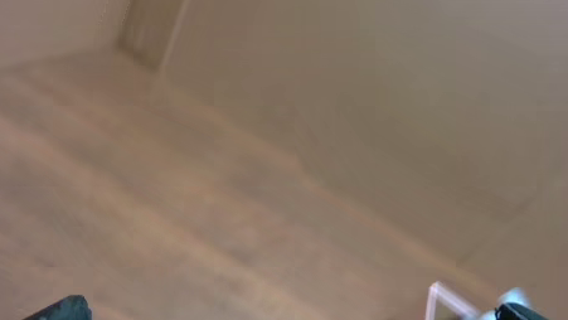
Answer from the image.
the spot at (100, 112) rearward offset from the spot at (190, 301): 21.1 centimeters.
the spot at (234, 148) depth value: 85.3 centimeters.
further back: the spot at (213, 51) or the spot at (232, 231): The spot at (213, 51).
distance from camera to the spot at (318, 183): 90.8 centimeters.
